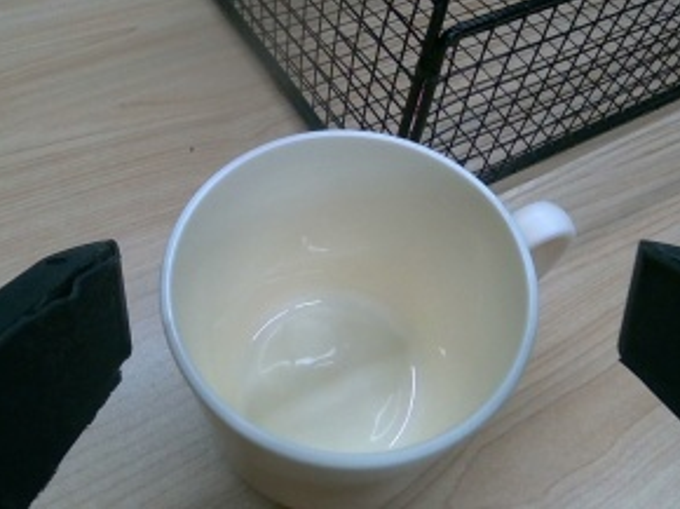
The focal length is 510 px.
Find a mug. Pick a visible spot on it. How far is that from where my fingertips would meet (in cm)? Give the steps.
Where the fingertips would meet: at (369, 256), depth ≈ 11.2 cm
Mug: at (352, 268), depth ≈ 17.3 cm
Forward = object depth − fingertip depth = 17.3 − 11.2 = 6.1 cm
Right of the fingertips ≈ 0.0 cm
Down from the fingertips ≈ 0.8 cm
Total distance = √(forward² + right² + down²) = √(6.1² + 0.0² + 0.8²) = 6.2 cm
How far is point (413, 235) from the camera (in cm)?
14.9
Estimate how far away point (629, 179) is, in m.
0.250
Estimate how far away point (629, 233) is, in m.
0.232
